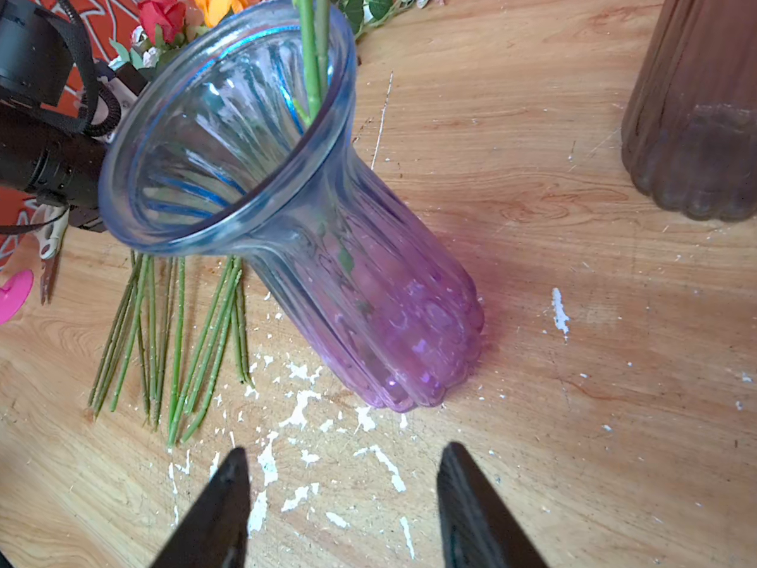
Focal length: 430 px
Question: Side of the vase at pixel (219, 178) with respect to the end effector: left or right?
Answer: Left

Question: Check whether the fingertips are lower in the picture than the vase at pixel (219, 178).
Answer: Yes

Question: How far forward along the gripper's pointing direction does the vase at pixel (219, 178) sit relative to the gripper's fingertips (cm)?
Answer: 10.6cm

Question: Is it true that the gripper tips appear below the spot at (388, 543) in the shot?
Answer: No

